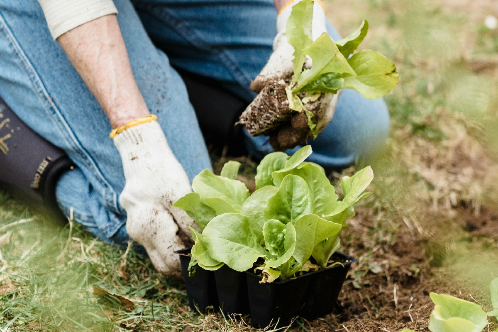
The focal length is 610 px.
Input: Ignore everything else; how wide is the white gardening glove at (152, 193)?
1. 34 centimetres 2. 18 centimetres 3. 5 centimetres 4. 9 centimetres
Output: 4. 9 centimetres
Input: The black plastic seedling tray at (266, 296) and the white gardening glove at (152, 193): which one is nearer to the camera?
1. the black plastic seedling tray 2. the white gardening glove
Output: 1. the black plastic seedling tray
